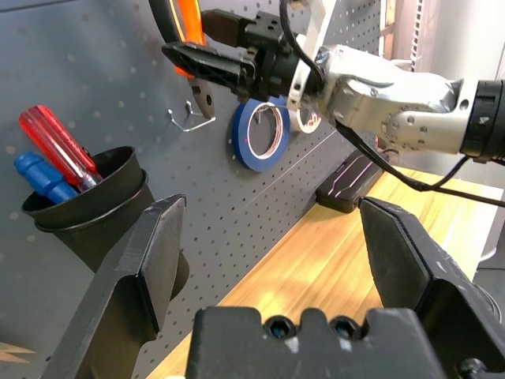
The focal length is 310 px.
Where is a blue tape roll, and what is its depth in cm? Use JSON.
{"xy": [263, 162], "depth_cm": 46.3}
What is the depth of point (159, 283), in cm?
9.4
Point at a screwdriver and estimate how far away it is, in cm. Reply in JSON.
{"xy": [39, 122], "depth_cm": 23.5}
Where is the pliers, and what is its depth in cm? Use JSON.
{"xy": [206, 99], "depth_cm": 31.9}
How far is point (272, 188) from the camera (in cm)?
51.9
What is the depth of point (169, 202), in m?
0.114
